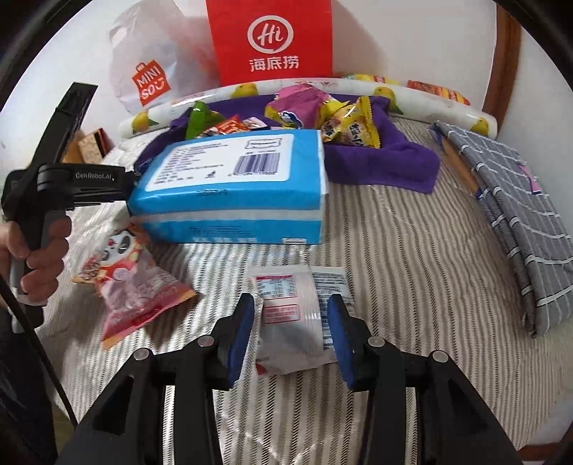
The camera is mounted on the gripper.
What's the range from the camera to pixel 365,215?
A: 35 cm
B: 10 cm
C: 5 cm
D: 19 cm
Answer: D
Checking: how far is pixel 472,267 from my camera right now?
A: 22 cm
B: 15 cm
C: 33 cm
Answer: B
what is distance between pixel 268,343 and pixel 334,404
A: 3 cm
B: 6 cm
Answer: B
In this picture, how far from the camera is pixel 428,360?
A: 3 cm
B: 1 cm
C: 6 cm
D: 2 cm
Answer: C
distance from pixel 428,360 to pixel 472,267?
A: 22 cm
B: 14 cm
C: 9 cm
Answer: B
